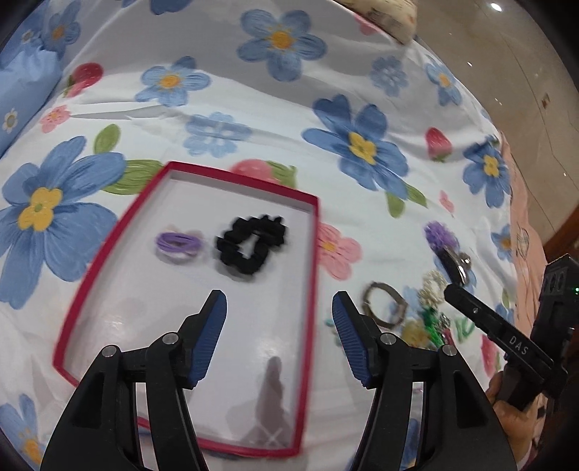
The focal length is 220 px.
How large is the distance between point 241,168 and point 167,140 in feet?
0.427

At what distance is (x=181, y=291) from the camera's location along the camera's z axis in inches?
7.27

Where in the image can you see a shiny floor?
(506, 90)

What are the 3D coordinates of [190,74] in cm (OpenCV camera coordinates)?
(-16.6, -30.3, 30.6)

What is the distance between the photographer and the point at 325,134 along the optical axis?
0.400 metres

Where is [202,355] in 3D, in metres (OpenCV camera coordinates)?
(-0.030, 0.045, 0.074)

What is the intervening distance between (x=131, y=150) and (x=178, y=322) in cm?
24.9

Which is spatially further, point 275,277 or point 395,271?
point 395,271

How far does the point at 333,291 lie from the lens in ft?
0.754

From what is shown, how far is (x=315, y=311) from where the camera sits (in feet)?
0.644

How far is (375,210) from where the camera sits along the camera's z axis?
1.084 feet

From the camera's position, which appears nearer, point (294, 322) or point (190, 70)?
point (294, 322)

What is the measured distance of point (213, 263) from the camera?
21.0 cm

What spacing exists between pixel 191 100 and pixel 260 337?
37.4 cm

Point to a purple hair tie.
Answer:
(178, 244)

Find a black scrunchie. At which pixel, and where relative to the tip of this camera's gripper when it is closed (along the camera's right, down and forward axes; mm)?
(252,246), offset (-27, -27, 91)

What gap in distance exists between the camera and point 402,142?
1.519 ft

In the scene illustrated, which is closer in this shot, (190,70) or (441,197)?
(190,70)

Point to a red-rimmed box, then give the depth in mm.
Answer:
(311,254), 242 mm

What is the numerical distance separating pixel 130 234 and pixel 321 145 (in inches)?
13.36

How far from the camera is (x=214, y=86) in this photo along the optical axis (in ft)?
1.072
